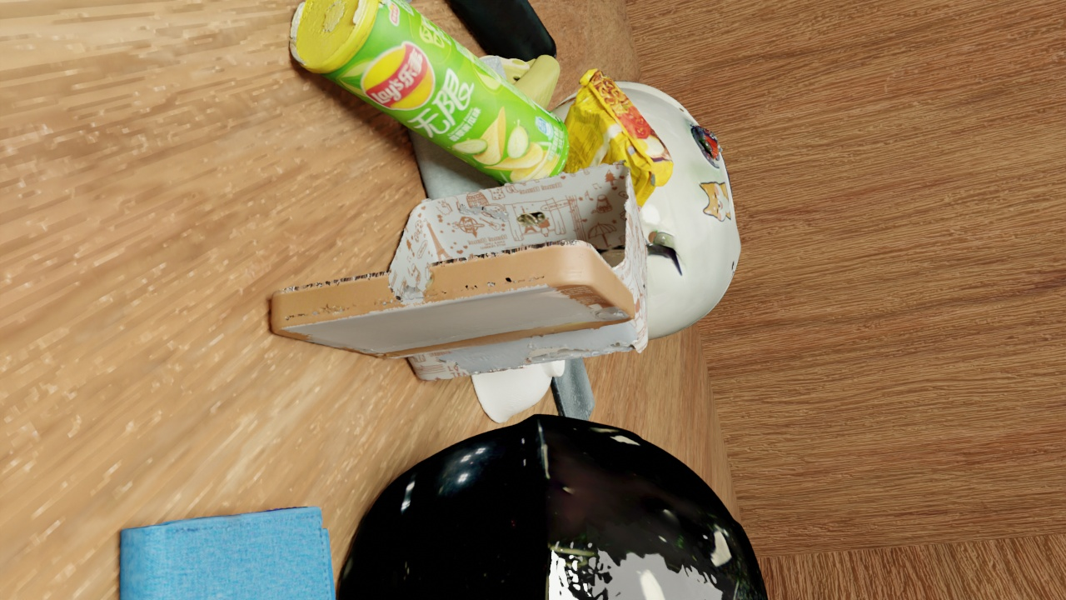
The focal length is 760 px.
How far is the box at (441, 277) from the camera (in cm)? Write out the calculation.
Edges: (270, 308), (647, 254)
True size ≈ 24.7 cm
Size in the image = √((647 - 270)² + (308 - 254)²) = 381 px
Depth = focal length × true size / size in the image = 760 × 24.7 / 381 = 49.3 cm
